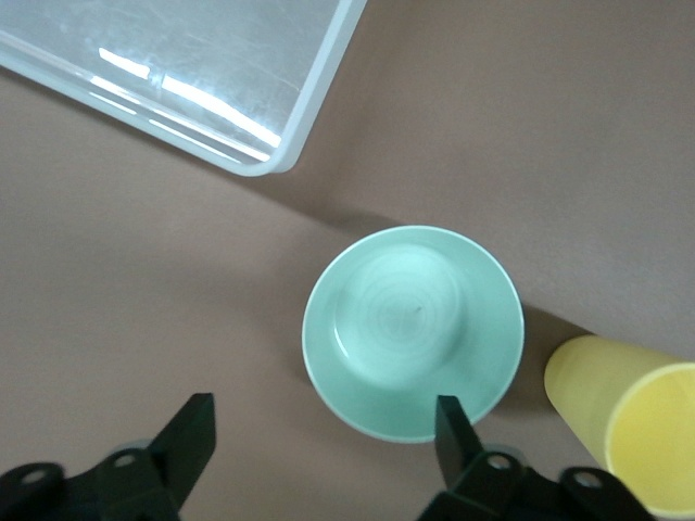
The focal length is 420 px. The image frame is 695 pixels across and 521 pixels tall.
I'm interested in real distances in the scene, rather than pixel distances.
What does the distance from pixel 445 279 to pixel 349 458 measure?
138 millimetres

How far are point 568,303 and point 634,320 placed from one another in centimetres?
4.8

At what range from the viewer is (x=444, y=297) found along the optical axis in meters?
0.269

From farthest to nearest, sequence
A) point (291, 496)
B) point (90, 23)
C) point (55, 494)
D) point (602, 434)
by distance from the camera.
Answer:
point (291, 496), point (90, 23), point (602, 434), point (55, 494)

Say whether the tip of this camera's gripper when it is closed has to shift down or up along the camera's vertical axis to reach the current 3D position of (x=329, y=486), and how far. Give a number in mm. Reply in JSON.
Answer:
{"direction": "down", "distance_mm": 90}

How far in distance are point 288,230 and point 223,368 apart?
0.100m

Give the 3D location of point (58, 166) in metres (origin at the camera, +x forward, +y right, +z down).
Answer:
(0.256, -0.180, -0.060)

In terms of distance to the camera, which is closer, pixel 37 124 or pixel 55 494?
pixel 55 494

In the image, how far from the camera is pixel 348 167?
261 millimetres

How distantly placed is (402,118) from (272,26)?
9.5 centimetres

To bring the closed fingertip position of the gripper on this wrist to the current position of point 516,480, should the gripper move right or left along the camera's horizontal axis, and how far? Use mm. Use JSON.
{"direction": "right", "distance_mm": 50}

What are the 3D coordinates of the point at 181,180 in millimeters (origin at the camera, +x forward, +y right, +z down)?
(259, -104, -52)

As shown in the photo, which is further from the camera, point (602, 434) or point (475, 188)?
point (475, 188)

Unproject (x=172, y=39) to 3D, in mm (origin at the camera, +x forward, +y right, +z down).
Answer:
(248, -106, -134)

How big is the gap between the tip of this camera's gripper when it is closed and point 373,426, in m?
0.080

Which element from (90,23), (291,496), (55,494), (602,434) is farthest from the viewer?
(291,496)

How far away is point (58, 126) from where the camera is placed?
0.253 metres

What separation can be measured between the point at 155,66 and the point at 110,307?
152 mm

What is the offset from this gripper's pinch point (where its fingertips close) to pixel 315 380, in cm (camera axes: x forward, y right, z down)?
(5.7, -0.8, -0.2)

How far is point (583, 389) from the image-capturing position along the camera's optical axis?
233 mm

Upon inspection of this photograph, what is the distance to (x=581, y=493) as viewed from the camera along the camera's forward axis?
0.308ft

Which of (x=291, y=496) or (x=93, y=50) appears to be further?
(x=291, y=496)

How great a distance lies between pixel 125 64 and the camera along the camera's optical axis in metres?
0.249

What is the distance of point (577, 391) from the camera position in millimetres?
238

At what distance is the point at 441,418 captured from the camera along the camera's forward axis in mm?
141

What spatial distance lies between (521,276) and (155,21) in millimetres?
274

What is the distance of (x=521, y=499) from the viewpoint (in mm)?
100
